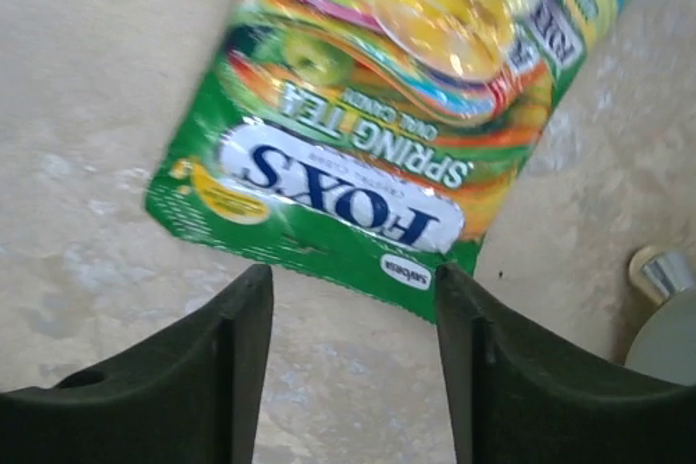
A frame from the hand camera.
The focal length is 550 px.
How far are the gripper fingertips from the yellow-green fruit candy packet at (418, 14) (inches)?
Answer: 3.5 inches
